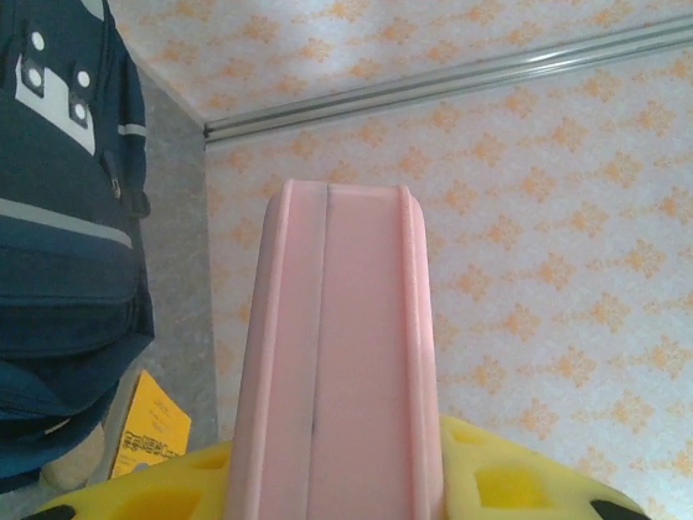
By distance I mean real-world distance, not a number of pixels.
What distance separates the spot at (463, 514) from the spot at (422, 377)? 1.8cm
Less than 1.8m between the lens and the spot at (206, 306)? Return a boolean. true
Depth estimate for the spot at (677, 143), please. 74.8cm
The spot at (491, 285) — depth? 76.3cm
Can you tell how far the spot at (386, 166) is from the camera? 83.2cm
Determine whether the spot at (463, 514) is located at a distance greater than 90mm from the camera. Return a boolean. false
